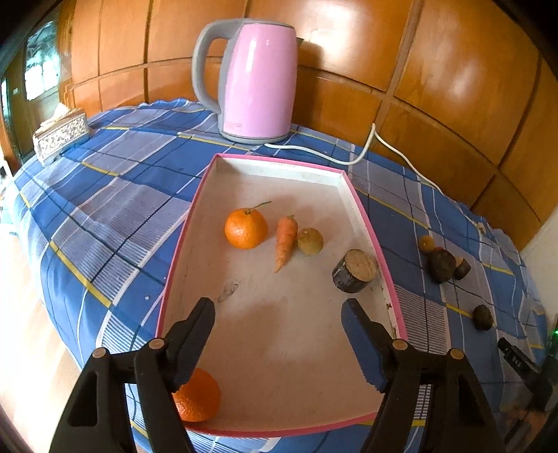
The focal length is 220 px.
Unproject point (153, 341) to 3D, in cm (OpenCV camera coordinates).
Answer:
(-4.9, 3.9, 6.7)

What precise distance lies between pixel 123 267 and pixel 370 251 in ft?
0.816

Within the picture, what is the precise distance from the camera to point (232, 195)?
0.834 ft

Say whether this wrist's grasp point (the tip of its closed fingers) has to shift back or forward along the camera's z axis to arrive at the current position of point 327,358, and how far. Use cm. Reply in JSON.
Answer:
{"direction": "forward", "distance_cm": 1.9}

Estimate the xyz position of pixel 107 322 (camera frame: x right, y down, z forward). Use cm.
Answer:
(-14.7, 6.9, 13.3)

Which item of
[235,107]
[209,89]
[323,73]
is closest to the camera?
[235,107]

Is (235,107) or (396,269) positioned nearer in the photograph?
(396,269)

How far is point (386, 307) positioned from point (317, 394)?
98 mm

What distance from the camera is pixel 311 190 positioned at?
0.939ft

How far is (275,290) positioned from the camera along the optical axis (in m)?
0.183

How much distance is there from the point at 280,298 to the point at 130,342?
13.5 cm

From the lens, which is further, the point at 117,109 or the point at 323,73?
the point at 117,109

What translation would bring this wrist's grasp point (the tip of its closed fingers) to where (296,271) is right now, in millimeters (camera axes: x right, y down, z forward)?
(19, -7, 68)

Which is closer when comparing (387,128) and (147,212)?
(147,212)

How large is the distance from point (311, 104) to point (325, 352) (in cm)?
51.4

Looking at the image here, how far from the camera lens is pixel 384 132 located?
42.3 centimetres

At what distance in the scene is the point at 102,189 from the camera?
9.32 inches

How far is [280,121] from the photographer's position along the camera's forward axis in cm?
34.6

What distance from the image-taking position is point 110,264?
165 millimetres

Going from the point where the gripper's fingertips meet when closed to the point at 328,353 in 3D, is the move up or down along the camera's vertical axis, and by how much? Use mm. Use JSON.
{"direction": "down", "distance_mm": 54}

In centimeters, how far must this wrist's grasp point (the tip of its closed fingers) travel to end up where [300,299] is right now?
5.6

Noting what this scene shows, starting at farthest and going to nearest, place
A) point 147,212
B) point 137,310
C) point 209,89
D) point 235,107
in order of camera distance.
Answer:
point 209,89 → point 235,107 → point 147,212 → point 137,310

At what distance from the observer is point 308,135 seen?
428 mm

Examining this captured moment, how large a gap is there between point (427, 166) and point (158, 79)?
86.1cm

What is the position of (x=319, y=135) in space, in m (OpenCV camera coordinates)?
(0.096, -0.243, 0.437)

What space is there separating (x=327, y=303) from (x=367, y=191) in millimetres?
227

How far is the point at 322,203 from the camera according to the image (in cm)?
27.2
